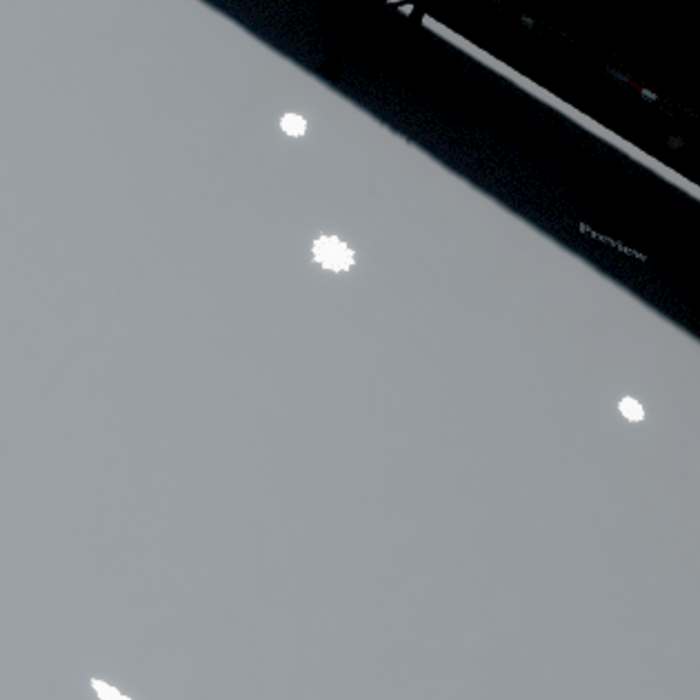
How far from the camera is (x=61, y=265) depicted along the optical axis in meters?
3.97

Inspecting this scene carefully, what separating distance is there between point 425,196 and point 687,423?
2.44 meters

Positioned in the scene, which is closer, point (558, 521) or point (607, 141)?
point (558, 521)

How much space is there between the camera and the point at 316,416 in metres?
4.10

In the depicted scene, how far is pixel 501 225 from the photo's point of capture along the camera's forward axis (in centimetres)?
582

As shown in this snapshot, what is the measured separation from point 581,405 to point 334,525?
205 cm

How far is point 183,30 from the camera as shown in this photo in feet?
18.9

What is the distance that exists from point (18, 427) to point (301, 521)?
1438 millimetres

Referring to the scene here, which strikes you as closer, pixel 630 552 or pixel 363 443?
pixel 363 443

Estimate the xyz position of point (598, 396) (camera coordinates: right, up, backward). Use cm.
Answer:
(167, -26, -508)

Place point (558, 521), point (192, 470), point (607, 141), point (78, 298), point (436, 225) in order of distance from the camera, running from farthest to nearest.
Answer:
point (607, 141)
point (436, 225)
point (558, 521)
point (78, 298)
point (192, 470)

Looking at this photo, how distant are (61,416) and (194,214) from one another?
1661 mm

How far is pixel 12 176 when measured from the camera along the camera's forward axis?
419 cm

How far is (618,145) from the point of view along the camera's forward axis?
7443 millimetres

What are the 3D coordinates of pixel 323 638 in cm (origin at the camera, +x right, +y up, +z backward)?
(-13, -123, -348)

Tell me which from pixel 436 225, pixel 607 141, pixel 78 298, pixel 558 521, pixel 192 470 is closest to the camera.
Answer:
pixel 192 470

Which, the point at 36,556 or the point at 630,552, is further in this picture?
the point at 630,552

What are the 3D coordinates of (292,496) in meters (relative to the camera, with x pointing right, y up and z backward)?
(-0.30, -0.70, -3.78)

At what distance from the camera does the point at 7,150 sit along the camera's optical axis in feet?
14.0

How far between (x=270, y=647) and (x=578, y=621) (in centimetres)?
166

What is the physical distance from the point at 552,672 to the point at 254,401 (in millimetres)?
1928

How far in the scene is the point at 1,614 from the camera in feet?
9.88

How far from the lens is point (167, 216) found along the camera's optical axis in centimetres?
450
